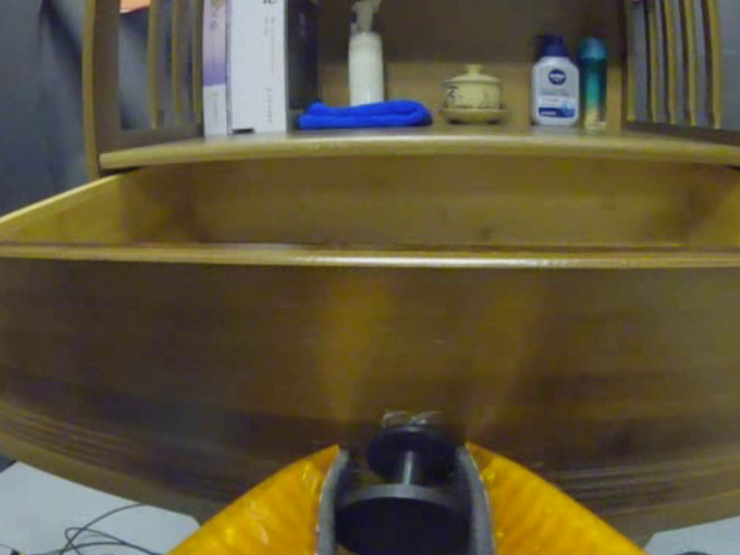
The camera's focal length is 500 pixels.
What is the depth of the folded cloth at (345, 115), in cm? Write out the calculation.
Actual size ≈ 14.3 cm
Edges: (299, 117), (429, 112)
Apparent size = sqrt((429 - 299)^2 + (117 - 112)^2) = 130 px
Depth = focal length * actual size / apparent size = 500 * 14.3 / 130 = 55.0 cm
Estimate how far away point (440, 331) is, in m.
0.130
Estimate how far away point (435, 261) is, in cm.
12.6
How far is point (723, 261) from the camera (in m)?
0.122
